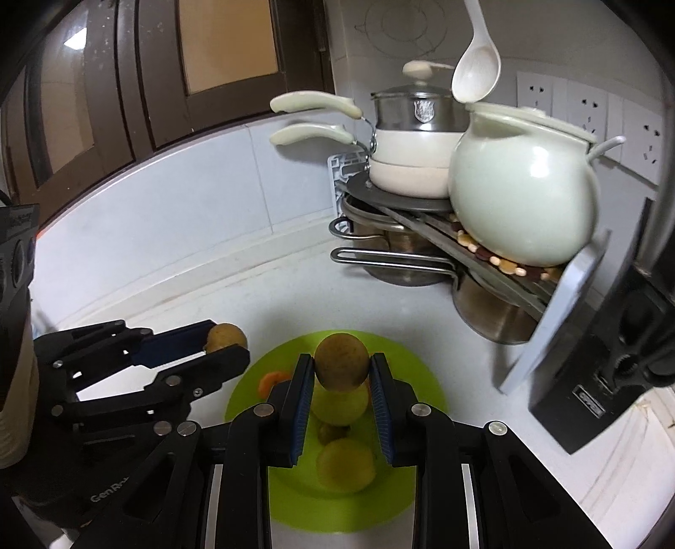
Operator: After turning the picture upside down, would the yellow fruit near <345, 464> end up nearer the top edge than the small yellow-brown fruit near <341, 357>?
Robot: yes
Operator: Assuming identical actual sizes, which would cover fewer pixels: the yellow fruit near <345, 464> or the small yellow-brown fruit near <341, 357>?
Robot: the yellow fruit
